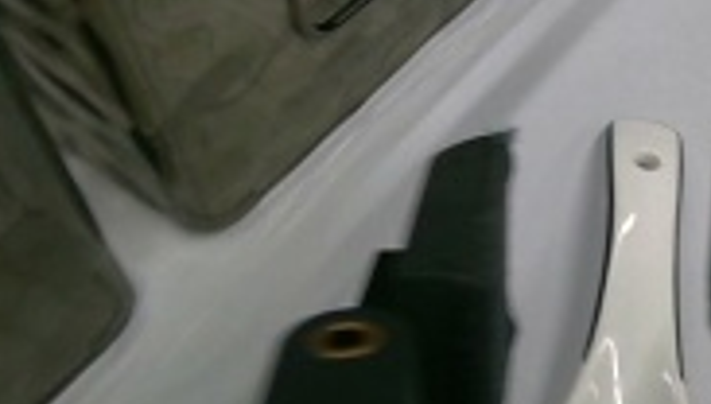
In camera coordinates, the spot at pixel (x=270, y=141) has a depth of 18.4 centimeters.
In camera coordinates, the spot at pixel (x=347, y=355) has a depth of 7.1 centimeters.
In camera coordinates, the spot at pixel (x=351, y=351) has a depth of 7.2 centimeters.
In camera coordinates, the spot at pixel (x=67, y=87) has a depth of 17.1 centimeters.
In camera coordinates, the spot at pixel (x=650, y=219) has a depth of 17.2 centimeters.
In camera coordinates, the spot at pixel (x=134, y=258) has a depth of 19.0 centimeters.
